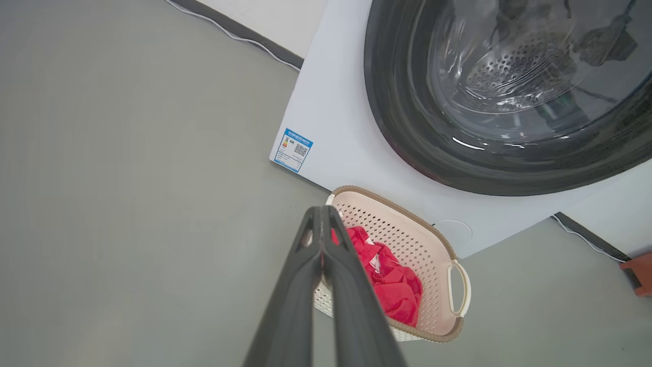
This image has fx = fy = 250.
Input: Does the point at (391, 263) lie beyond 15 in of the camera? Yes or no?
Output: Yes.
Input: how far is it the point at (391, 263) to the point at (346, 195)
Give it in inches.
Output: 6.6 in.
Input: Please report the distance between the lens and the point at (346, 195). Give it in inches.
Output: 18.8 in.
